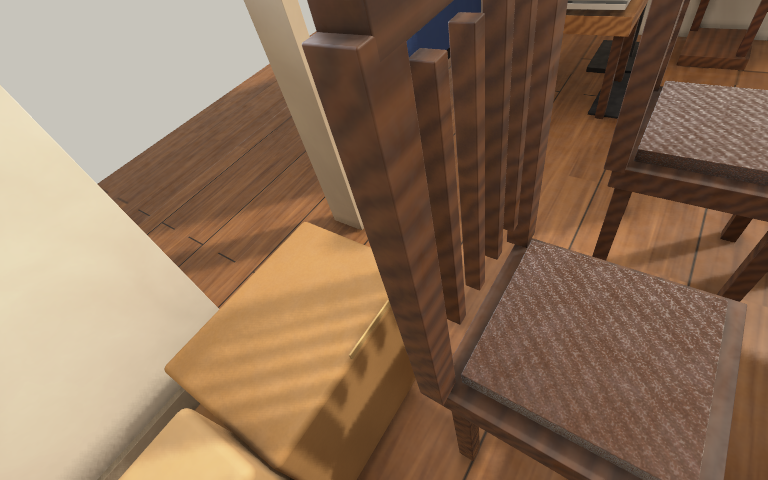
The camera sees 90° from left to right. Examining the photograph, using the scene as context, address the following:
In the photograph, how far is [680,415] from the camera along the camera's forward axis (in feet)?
1.987

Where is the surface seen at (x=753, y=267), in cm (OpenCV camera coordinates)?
(99.4, 7.4, 103.6)

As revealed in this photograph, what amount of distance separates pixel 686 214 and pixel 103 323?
79.55 inches

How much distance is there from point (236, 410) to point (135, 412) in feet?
1.961

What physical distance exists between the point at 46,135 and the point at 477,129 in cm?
89.9

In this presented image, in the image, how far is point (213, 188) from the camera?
89.12 inches

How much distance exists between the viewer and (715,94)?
3.575ft

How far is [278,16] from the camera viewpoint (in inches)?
44.71

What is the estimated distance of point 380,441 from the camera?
46.74 inches

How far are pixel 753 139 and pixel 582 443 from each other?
88.9cm

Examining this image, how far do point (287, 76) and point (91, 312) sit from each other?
91.2 cm

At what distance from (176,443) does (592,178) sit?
1792 mm

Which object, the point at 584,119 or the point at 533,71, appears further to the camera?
the point at 584,119

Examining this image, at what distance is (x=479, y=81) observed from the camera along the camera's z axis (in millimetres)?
423

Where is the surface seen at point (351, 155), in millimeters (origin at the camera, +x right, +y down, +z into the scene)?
(-27, -70, 319)

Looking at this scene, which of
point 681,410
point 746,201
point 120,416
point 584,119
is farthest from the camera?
point 584,119

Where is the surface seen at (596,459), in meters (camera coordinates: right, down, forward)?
(0.343, 0.354, 0.622)

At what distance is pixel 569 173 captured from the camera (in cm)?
178.1

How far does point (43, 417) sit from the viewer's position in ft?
3.218

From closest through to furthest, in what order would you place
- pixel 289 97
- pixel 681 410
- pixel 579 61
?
pixel 681 410 → pixel 289 97 → pixel 579 61

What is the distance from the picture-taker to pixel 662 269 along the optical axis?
1.379 m

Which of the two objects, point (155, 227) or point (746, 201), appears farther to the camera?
point (155, 227)

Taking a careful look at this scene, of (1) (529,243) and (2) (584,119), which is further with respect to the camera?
(2) (584,119)
